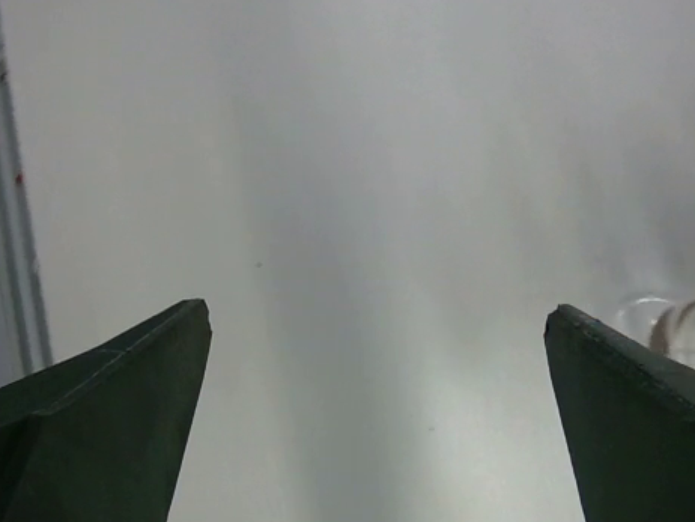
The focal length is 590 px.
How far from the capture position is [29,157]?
531mm

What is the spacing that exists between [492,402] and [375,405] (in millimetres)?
92

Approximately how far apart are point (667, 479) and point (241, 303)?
426 mm

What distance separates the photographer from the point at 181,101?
0.519 metres

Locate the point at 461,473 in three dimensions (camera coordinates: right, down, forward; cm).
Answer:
(8.8, 16.3, 45.3)

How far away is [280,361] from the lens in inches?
18.90

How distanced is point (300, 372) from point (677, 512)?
407 millimetres

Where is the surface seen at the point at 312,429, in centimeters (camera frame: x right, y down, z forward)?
(-2.8, 13.3, 47.1)

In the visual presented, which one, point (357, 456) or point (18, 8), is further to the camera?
point (18, 8)

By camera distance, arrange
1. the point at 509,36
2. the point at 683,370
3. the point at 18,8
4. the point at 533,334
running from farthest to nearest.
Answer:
the point at 18,8 > the point at 509,36 > the point at 533,334 > the point at 683,370

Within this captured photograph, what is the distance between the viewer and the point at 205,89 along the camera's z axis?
51.7cm

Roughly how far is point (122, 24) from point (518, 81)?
1.176ft

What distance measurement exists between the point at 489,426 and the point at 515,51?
0.308m

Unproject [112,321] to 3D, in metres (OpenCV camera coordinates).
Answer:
(-0.198, 0.050, 0.502)

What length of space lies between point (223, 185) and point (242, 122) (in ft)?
0.189

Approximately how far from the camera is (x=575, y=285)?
18.03 inches

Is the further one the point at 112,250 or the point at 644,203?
the point at 112,250

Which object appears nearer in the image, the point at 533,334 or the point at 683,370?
the point at 683,370

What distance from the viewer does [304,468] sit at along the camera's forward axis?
468 millimetres

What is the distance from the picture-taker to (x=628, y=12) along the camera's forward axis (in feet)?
1.563

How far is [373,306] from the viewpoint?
1.561 feet

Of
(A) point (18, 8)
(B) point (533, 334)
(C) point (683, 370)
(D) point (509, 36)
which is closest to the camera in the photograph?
(C) point (683, 370)

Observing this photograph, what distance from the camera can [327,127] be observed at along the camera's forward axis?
0.498 meters
